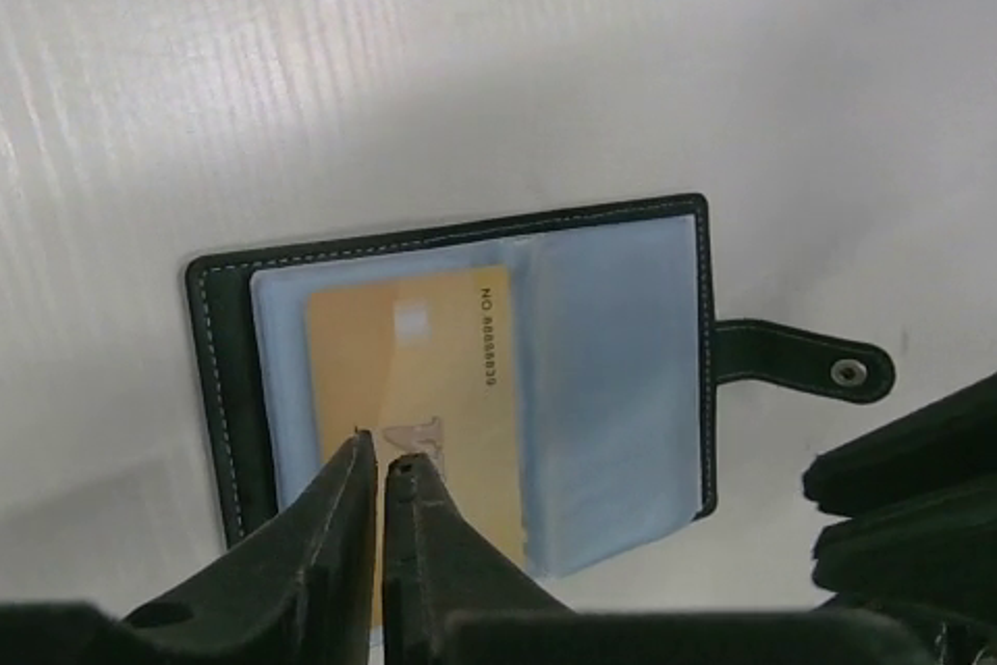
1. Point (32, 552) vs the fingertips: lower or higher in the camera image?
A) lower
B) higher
A
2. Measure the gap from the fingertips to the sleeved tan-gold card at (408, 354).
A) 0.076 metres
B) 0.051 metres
B
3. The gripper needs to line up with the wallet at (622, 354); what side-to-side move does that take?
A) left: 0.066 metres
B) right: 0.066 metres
B
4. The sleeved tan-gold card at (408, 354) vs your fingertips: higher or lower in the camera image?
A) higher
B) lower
A
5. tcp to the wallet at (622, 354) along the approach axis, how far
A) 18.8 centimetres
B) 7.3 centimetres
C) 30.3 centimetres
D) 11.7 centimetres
B
